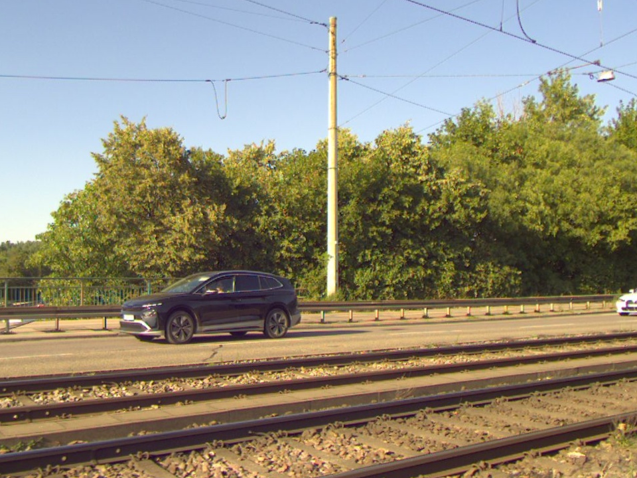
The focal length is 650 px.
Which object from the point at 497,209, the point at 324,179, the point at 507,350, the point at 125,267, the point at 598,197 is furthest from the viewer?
the point at 598,197

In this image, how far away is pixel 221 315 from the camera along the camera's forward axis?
15.0 meters

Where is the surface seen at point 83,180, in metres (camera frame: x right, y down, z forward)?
(-10.88, -2.63, 29.15)

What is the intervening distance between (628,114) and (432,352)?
202ft

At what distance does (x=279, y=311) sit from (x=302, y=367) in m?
7.01

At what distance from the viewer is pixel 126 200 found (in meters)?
25.2

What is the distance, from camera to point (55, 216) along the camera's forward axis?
2731 centimetres

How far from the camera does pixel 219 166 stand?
2825 cm

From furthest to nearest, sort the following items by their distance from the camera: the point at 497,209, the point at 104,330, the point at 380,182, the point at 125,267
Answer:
1. the point at 497,209
2. the point at 380,182
3. the point at 125,267
4. the point at 104,330

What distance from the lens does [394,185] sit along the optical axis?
32.2 metres

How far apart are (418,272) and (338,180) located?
18.5 feet

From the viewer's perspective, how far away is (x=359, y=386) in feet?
23.8

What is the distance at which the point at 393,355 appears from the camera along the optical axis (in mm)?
10742

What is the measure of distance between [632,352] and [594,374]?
248cm

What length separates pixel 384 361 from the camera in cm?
894

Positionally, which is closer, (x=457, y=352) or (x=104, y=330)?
(x=457, y=352)

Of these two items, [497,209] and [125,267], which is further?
[497,209]

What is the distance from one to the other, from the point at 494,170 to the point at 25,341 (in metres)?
30.1

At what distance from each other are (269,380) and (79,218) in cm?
1956

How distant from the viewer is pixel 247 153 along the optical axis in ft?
121

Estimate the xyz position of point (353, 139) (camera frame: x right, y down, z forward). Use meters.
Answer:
(1.93, -5.62, 39.76)

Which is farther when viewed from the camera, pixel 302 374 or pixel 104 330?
pixel 104 330

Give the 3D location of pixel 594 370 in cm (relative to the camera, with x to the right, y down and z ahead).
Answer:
(357, 168, 937)
